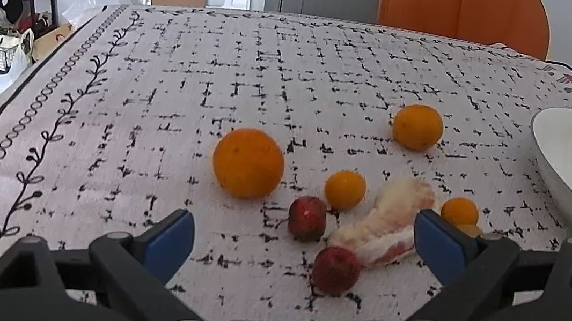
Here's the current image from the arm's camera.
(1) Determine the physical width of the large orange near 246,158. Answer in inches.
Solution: 1.6 in or so.
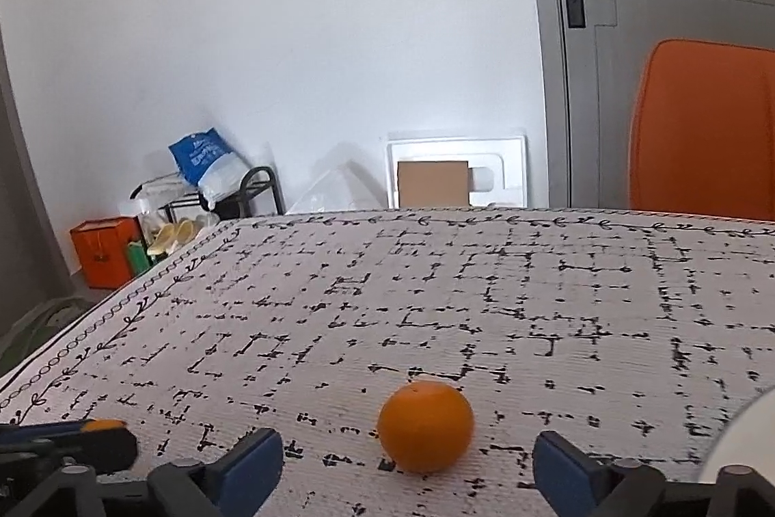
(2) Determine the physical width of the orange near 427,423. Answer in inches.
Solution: 1.5 in or so.
